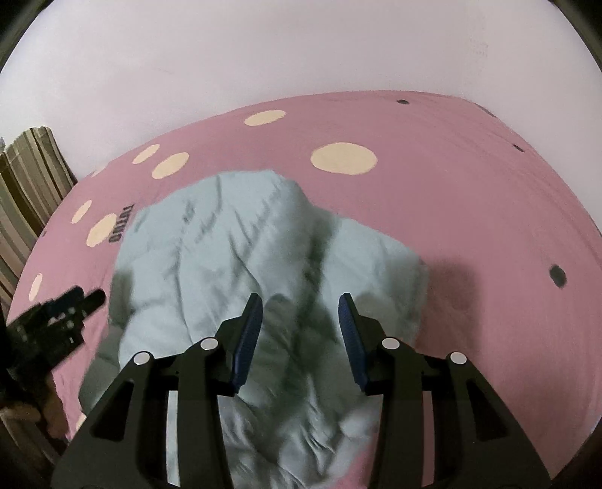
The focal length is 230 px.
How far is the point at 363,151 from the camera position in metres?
0.374

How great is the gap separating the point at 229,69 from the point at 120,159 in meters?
0.534

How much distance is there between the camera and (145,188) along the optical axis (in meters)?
0.435

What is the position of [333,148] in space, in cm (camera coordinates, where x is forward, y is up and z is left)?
(39.3, 17.5, -5.6)

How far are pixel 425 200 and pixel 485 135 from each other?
373 millimetres

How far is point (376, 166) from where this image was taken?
344 millimetres

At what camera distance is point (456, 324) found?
17.7cm

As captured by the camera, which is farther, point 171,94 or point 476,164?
point 171,94

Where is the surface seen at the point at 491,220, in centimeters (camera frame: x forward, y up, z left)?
(24.5, 3.4, -26.7)

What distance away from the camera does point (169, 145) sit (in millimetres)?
567

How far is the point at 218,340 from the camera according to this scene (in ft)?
0.244

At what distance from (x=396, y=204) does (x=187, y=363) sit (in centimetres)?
29.2

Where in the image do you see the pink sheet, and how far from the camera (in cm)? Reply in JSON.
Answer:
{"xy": [452, 207], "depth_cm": 27.0}

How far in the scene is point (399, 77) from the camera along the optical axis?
1.855ft

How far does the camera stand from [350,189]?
31.6cm

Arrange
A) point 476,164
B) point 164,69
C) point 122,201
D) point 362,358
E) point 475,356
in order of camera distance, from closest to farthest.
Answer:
1. point 362,358
2. point 475,356
3. point 476,164
4. point 122,201
5. point 164,69

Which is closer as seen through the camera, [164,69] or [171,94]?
[164,69]

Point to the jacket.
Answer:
(226, 245)

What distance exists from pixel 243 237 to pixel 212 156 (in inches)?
14.73
